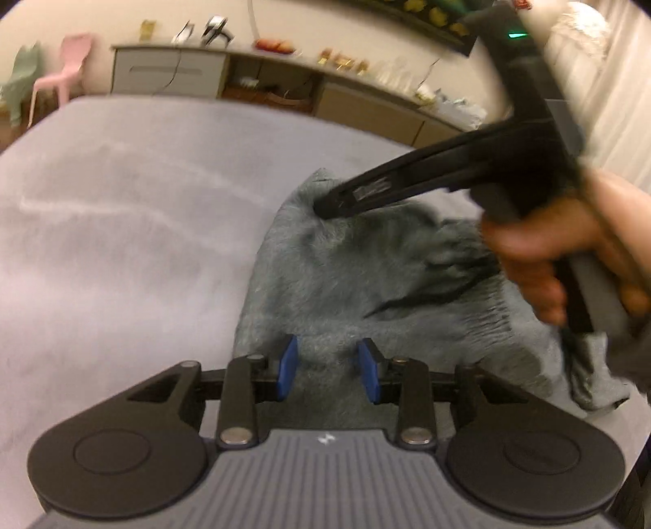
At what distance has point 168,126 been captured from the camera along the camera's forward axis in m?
0.354

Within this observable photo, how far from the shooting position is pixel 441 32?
125.7cm

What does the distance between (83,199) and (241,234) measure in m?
0.174

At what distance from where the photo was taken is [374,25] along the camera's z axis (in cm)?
129.0

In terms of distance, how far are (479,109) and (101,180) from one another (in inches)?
85.32

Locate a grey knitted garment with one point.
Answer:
[366, 277]

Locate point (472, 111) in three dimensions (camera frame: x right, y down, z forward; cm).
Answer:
(96.4, -111.0, 164.9)

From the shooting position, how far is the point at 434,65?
149.8cm

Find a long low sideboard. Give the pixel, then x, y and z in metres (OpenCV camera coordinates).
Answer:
[171,73], at (-0.759, -0.997, 1.101)

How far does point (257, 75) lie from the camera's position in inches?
53.53

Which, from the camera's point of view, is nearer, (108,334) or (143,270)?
(108,334)

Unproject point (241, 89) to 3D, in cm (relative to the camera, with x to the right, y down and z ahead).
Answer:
(-44.1, -97.4, 132.2)

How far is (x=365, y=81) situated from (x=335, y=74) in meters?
0.171

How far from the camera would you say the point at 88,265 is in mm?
185

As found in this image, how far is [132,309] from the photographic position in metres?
0.180

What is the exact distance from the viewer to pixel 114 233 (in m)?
0.213

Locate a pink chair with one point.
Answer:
(69, 65)

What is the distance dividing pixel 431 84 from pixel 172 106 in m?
1.798

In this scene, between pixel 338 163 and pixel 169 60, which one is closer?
pixel 338 163

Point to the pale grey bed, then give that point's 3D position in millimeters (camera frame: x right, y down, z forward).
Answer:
(122,244), at (-168, -27, 209)

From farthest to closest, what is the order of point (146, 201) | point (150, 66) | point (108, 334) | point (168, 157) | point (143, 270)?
point (150, 66) → point (168, 157) → point (146, 201) → point (143, 270) → point (108, 334)
